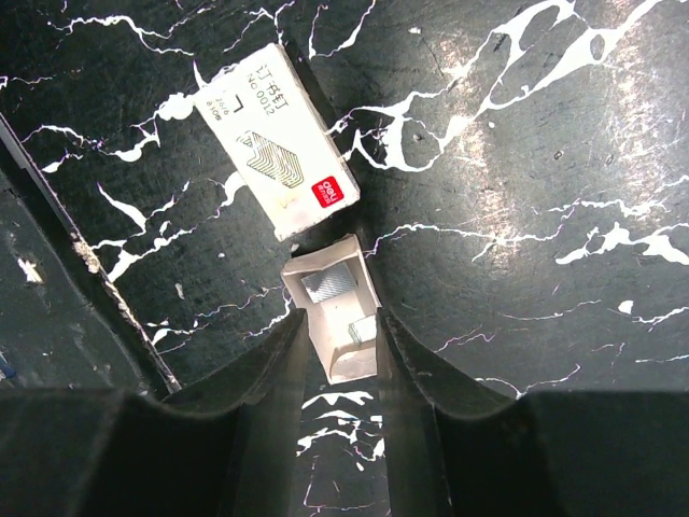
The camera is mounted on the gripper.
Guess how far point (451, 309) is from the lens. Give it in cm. 17.2 cm
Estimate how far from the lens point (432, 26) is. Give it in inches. 5.2 in
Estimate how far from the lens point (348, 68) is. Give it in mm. 138 mm
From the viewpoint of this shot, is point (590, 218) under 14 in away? yes
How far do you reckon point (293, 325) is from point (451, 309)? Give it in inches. 2.9 in
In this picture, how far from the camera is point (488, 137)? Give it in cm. 14.4 cm
